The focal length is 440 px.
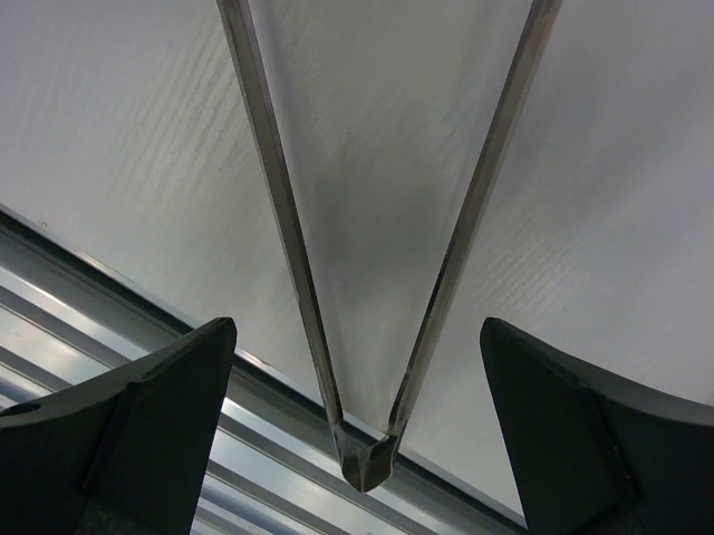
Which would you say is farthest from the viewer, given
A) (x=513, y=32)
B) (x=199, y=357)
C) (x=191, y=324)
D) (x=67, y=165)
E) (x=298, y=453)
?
(x=298, y=453)

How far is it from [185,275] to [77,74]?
0.262ft

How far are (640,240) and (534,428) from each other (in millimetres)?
100

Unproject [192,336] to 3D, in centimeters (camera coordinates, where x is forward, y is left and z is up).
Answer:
(12.6, 4.9, -1.8)

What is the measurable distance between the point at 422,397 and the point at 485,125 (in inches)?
4.66

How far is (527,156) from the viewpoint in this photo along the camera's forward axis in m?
0.155

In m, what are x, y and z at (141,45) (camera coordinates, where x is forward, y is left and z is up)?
(0.144, 0.074, 0.076)

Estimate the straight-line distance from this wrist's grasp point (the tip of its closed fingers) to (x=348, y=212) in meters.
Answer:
0.045

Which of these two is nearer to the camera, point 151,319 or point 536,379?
point 536,379

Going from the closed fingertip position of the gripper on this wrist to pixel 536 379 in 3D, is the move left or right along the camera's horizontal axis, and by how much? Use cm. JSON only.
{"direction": "right", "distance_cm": 4.4}

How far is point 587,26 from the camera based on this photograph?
0.138 metres

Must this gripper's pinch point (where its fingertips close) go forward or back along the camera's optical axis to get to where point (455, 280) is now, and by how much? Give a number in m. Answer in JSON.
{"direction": "forward", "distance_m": 0.025}

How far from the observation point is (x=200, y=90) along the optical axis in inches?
5.88

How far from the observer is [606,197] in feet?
0.524

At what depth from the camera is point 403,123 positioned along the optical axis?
0.498ft

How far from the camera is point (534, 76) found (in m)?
0.145

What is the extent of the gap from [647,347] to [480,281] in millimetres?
80

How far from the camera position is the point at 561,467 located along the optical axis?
0.306 ft

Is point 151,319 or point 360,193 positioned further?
point 151,319

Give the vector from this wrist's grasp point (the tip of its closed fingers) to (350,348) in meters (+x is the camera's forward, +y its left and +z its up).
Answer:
(0.039, 0.003, -0.013)

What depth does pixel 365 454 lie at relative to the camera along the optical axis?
199 mm

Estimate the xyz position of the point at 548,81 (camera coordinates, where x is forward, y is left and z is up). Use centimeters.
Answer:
(14.5, -6.3, 6.4)

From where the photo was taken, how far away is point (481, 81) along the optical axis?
14.6 centimetres

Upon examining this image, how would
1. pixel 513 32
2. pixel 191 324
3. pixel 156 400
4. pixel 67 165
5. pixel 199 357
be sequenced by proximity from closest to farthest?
pixel 156 400 < pixel 199 357 < pixel 513 32 < pixel 67 165 < pixel 191 324

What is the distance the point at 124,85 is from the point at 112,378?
0.107 m

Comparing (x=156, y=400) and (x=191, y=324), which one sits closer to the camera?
(x=156, y=400)

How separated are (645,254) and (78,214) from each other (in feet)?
0.724
